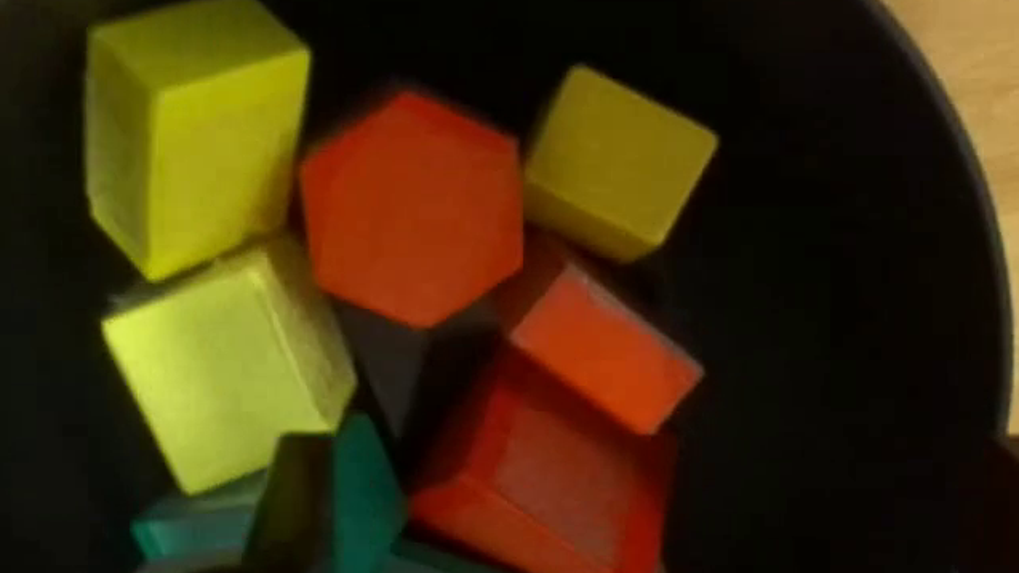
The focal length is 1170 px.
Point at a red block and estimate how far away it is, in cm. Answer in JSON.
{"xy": [415, 186], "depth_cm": 18.6}
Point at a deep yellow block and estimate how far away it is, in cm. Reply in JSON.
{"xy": [200, 66], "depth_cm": 16.8}
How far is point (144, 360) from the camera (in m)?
0.192
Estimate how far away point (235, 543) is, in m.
0.202
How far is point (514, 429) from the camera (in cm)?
20.4
